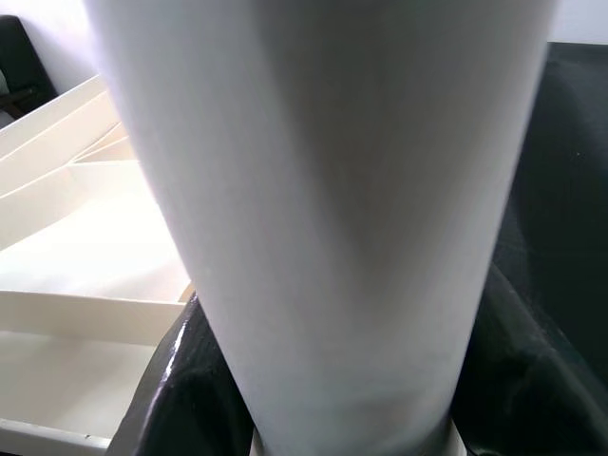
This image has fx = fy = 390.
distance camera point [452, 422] Estimated at 64 mm.
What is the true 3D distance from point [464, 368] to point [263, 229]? 38 mm
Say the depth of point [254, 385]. I'd estimate 58 mm.
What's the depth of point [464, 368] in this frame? 60 mm or so.
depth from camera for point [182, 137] About 50 mm.
